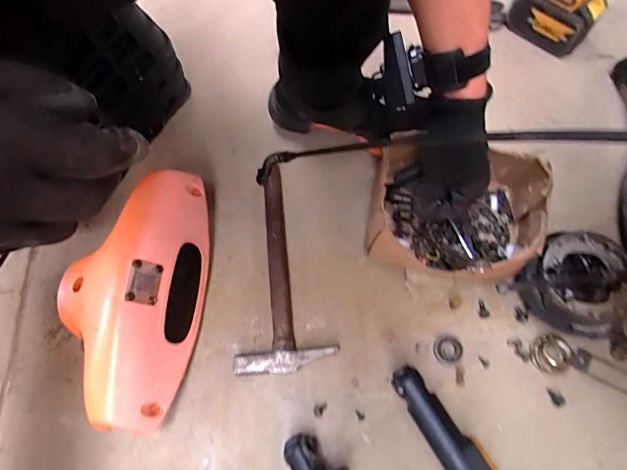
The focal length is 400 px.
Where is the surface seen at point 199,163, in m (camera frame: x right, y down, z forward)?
(-0.167, -0.105, 0.598)

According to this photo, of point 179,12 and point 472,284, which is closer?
point 472,284

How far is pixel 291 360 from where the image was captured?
0.464 m

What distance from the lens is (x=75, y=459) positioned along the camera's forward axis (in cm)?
46.1

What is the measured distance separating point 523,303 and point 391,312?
161mm

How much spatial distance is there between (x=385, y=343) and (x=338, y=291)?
0.279 ft

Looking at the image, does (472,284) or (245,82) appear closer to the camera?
(472,284)

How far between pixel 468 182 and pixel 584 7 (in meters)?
0.382

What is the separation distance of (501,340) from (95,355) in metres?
0.460

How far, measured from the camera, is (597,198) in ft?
1.794

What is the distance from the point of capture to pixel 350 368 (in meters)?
0.480

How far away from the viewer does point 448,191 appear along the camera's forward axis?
1.456 ft

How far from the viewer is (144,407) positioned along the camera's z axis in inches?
16.95

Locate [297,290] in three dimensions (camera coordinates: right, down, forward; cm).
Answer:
(-2.1, 7.1, 51.5)

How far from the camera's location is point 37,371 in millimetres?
505

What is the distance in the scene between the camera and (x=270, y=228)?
0.536 meters

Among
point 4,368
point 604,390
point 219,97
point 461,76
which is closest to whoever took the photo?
point 461,76

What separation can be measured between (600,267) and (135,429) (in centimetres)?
54.3

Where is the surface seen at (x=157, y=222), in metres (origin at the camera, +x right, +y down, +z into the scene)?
(-0.180, -0.015, 0.473)

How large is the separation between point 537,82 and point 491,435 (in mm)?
546

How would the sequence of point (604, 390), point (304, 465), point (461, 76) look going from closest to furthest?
point (461, 76) < point (304, 465) < point (604, 390)

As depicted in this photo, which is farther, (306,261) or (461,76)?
(306,261)

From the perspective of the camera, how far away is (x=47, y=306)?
0.539 metres
